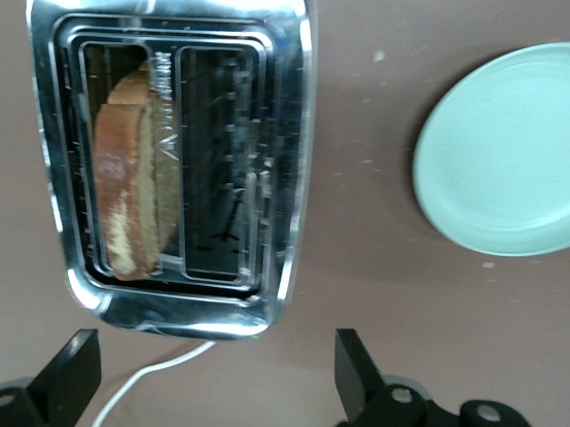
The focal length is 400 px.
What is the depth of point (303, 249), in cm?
44.3
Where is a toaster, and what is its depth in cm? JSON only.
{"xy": [169, 135], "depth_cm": 21.8}
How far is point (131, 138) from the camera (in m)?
0.181
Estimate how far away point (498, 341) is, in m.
0.460
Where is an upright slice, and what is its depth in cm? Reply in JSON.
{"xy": [130, 176], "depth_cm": 18.0}
